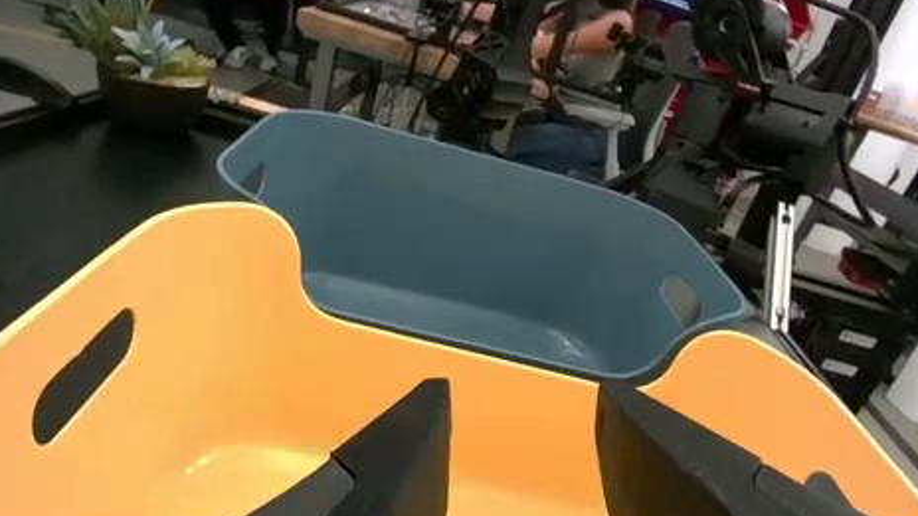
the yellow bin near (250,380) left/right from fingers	11.0 cm left
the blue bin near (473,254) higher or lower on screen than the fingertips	higher
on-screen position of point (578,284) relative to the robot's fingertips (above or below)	above
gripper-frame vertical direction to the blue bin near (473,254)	down
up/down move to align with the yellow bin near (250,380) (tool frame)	8.0 cm down
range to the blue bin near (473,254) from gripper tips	39.0 cm
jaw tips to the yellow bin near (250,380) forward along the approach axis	16.9 cm
